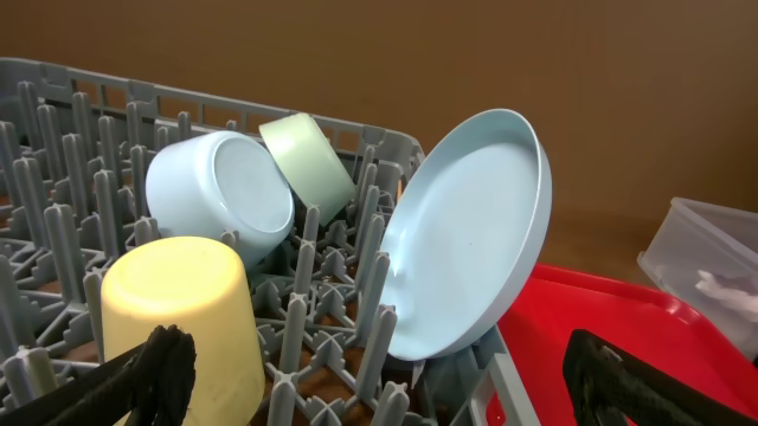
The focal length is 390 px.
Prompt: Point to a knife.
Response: no knife in this image

Prompt: Give the pixel coordinates of any cup.
Response: x=191, y=309

